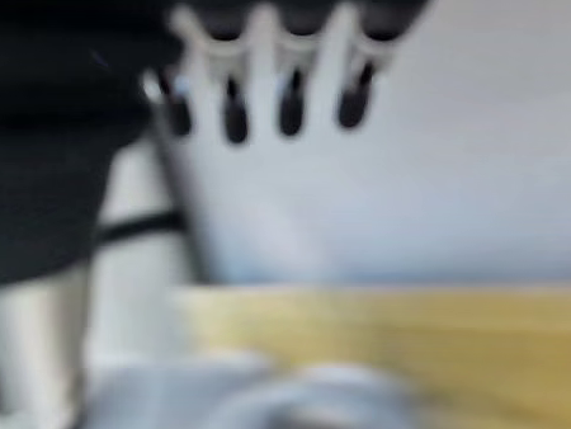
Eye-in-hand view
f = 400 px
(1) Compare the depth of pixel column 152, row 10 and pixel column 1, row 291; which is closer to the camera?
Solution: pixel column 152, row 10
(2) need distance pixel column 43, row 72 to pixel column 53, row 317
(Unit: inches)
Solution: 3.1 inches
(3) Guess how far pixel column 18, row 225 is from the lens. (Unit: inches)
Solution: 3.2 inches
(4) Tell me the distance from the camera to pixel column 400, row 26. (Unit: inches)
Solution: 3.6 inches
(5) Along the viewing direction, how far away is pixel column 17, row 76? (Unit: inches)
Solution: 2.3 inches
